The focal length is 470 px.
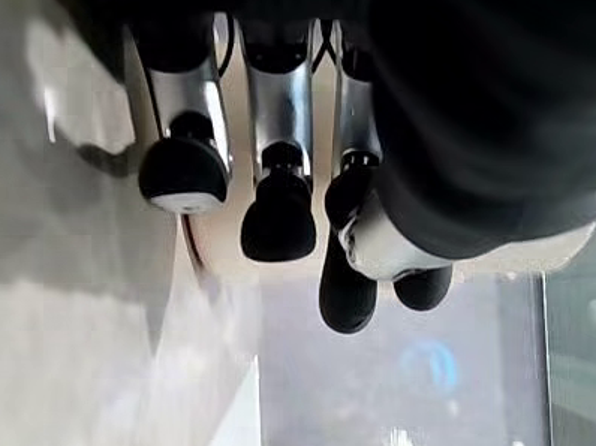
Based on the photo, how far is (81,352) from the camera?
0.075 m

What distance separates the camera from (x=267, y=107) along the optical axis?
0.469 ft

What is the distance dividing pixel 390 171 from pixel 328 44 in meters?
0.078

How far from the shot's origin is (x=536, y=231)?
69 mm

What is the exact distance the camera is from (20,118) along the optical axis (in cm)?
6.4

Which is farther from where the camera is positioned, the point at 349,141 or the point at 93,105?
the point at 349,141

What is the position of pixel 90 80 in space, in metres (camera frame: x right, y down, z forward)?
(-0.035, -0.024, 0.088)

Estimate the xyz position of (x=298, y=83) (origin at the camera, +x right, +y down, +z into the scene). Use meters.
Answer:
(0.001, -0.039, 0.140)

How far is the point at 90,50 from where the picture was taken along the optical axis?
8.9 cm

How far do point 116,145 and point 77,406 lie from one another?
5.0 centimetres

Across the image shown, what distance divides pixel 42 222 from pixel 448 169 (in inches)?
2.18

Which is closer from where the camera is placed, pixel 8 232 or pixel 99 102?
pixel 8 232

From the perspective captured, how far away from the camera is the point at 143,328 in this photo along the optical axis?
10.6cm

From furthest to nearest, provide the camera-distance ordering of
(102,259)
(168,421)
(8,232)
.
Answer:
(168,421), (102,259), (8,232)

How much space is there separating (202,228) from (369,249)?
70 mm

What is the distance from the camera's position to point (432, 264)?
0.324 ft

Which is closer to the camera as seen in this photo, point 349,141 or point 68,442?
point 68,442

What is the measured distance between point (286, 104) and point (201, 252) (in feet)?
0.194

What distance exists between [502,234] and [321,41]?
104 mm

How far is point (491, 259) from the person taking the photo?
14.7cm

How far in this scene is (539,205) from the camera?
6.3 cm

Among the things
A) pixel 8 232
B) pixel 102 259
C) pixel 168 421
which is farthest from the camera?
pixel 168 421

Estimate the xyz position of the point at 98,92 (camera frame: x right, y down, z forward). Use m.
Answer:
(-0.035, -0.023, 0.091)
